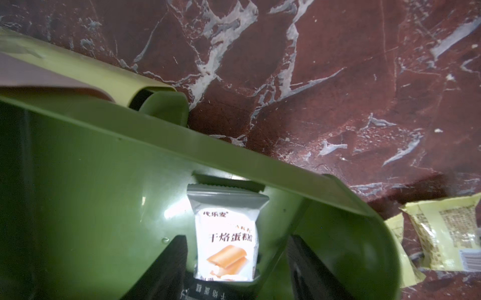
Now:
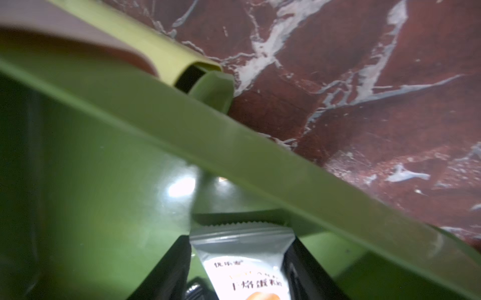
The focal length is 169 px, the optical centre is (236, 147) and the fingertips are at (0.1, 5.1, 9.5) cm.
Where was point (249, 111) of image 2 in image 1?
[205, 118]
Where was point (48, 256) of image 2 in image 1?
[44, 270]
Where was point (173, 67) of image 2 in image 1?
[127, 93]
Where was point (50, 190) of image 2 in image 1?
[41, 204]
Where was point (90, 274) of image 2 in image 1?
[82, 280]
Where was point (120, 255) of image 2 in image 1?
[113, 251]
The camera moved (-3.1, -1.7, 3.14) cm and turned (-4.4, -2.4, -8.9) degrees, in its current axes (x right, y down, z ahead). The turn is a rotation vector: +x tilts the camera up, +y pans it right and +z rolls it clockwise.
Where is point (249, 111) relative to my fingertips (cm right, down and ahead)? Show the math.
Same point in image 1: (205, 118)
Lens distortion: small
Corrected for the turn = (205, 118) rotated by (4.4, 2.4, 8.9) degrees = (218, 101)
Parallax in x = 218 - 249 = -31 px
Pixels from centre = 218 - 236 = -18 px
Depth = (focal length * move right - pixels from centre * move ahead) / parallax = (169 * (-3.1) - (-18) * 3.14) / (-31) = (-523.9 - (-56.52)) / (-31) = -467.38 / (-31) = 15.1 cm
Right of the camera ~ 1.2 cm
Down from the camera ~ -3.0 cm
Offset = (right, down, depth) - fingertips = (1.2, -3.0, 15.1) - (0.1, 5.1, 9.5) = (1.1, -8.1, 5.6) cm
Between the fingers? no
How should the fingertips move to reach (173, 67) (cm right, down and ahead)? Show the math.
Same point in image 1: (127, 93)
Lens distortion: small
Corrected for the turn = (127, 93) rotated by (4.4, 2.4, 8.9) degrees = (144, 64)
Parallax in x = 144 - 173 = -29 px
Pixels from centre = 144 - 236 = -92 px
Depth = (focal length * move right - pixels from centre * move ahead) / parallax = (169 * (-3.1) - (-92) * 3.14) / (-29) = (-523.9 - (-288.88)) / (-29) = -235.02 / (-29) = 8.1 cm
Right of the camera ~ -3.0 cm
Down from the camera ~ -3.6 cm
Offset = (right, down, depth) - fingertips = (-3.0, -3.6, 8.1) - (0.1, 5.1, 9.5) = (-3.1, -8.7, -1.4) cm
Between the fingers? no
